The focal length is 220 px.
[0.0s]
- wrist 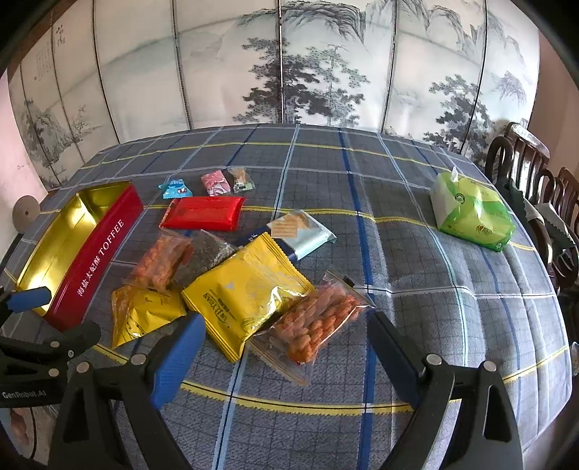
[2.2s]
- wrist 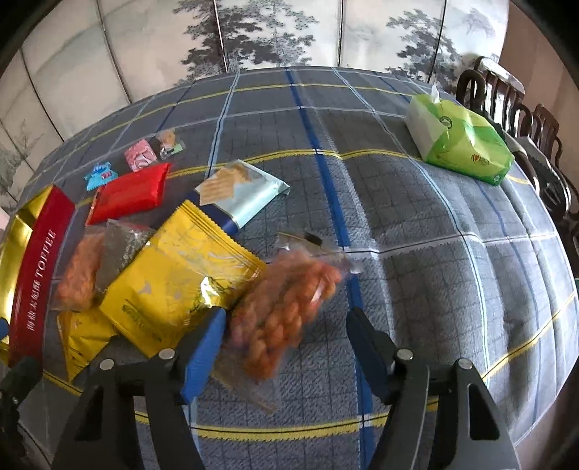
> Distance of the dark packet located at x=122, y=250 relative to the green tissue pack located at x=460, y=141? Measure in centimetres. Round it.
31 centimeters
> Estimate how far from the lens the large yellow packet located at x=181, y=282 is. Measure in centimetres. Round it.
12 centimeters
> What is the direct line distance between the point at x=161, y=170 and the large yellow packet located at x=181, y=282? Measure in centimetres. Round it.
14 centimeters
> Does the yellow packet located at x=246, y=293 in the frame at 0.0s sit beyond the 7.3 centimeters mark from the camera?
Yes
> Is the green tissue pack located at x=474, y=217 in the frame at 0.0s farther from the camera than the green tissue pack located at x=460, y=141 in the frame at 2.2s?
Yes
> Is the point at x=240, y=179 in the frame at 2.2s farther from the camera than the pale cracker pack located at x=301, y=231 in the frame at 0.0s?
No
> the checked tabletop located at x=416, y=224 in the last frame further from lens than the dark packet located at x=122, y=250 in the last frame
Yes
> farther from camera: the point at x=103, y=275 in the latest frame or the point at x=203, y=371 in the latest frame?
The point at x=103, y=275 in the latest frame
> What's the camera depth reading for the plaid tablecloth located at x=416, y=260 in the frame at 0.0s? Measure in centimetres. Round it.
21 centimeters
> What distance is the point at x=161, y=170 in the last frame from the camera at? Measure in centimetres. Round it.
19 centimeters
